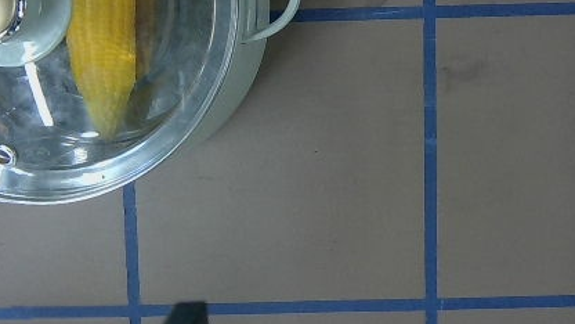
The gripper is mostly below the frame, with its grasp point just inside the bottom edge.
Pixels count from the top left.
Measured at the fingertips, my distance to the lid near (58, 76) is 299 millimeters.
